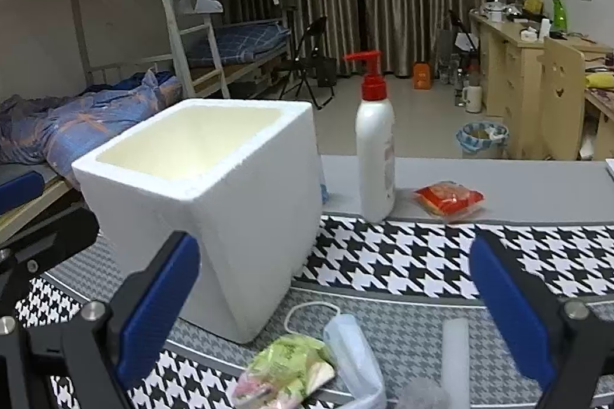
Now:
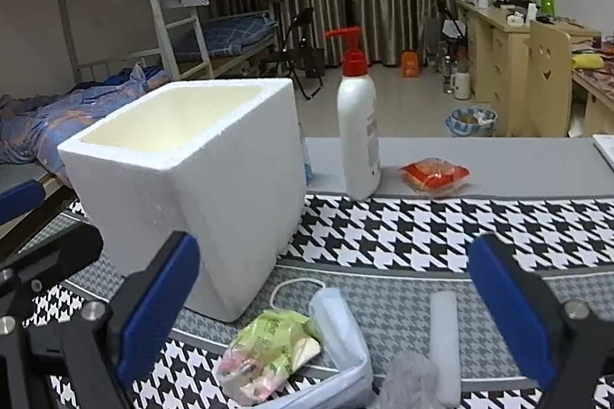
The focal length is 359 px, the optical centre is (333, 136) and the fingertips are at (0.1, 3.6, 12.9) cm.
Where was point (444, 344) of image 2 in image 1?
[455, 372]
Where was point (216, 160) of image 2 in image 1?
[237, 188]
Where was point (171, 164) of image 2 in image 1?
[193, 195]
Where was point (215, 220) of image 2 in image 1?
[233, 246]
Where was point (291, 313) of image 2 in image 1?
[306, 338]
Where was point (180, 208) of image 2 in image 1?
[199, 235]
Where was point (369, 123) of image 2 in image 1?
[387, 147]
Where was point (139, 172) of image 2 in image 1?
[159, 201]
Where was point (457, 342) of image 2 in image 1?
[467, 370]
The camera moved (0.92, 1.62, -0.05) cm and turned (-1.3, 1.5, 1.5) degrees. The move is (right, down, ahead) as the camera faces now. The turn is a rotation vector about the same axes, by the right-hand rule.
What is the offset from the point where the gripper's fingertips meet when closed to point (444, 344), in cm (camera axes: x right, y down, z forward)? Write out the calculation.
Same point in image 1: (455, 372)
Lens distortion: too large to triangulate
Depth: about 22.5 cm
Right of the camera: about 8.3 cm
Down from the camera: about 15.5 cm
From the fingertips = (right, down, depth) - fingertips = (8.3, 15.5, 22.5) - (0.1, 3.6, 12.9) = (8.2, 11.9, 9.6) cm
If I closed now, would that point be between the fingertips? no
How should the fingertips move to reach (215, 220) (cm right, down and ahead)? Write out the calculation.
Same point in image 1: (233, 246)
Lens distortion: too large to triangulate
Depth: about 24.0 cm
Right of the camera: about -8.3 cm
Down from the camera: about 5.9 cm
From the fingertips = (right, down, depth) - fingertips = (-8.3, 5.9, 24.0) - (0.1, 3.6, 12.9) = (-8.4, 2.3, 11.1) cm
If I closed now, would that point be between the fingertips? no
